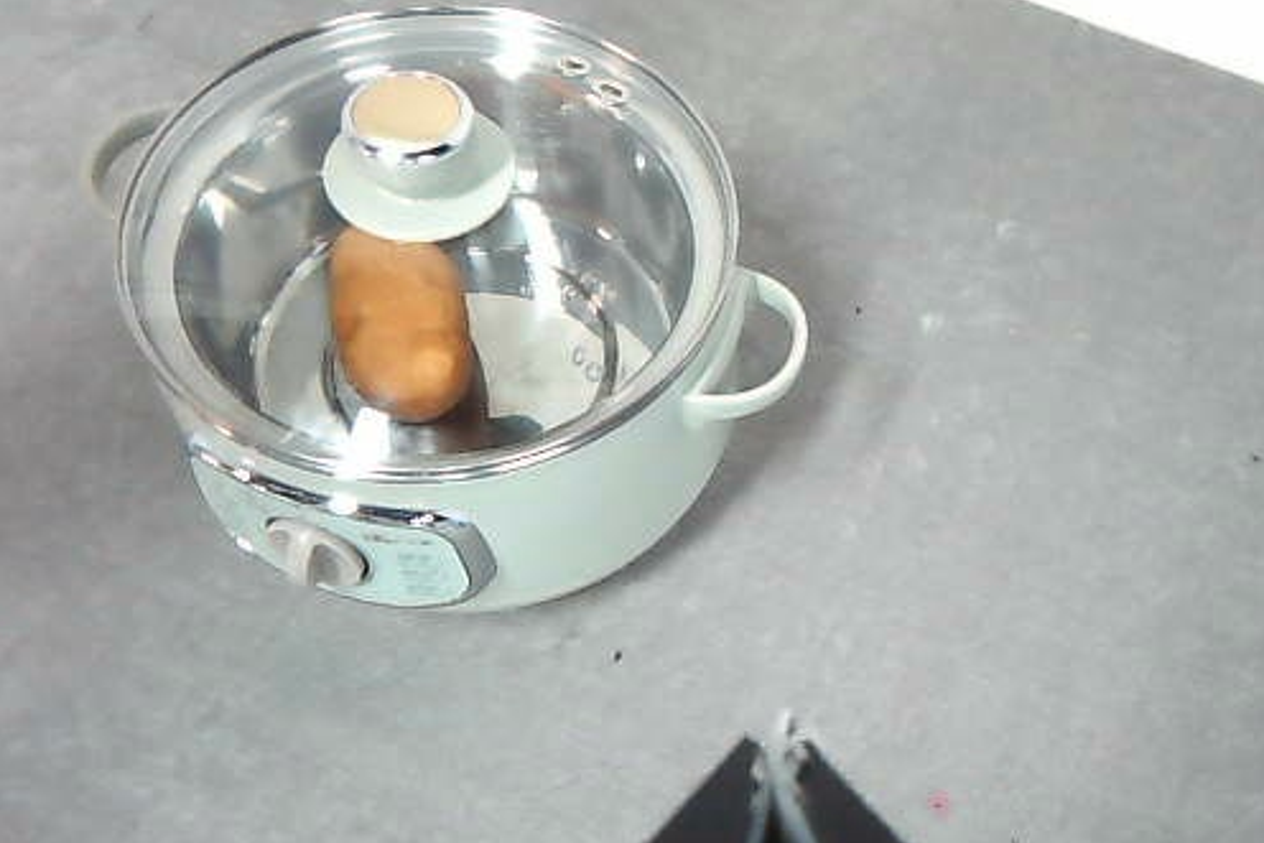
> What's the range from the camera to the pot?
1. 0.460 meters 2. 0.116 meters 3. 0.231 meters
1
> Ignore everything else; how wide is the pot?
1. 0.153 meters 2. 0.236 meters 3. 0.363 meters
2
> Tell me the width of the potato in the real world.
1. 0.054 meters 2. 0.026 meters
1
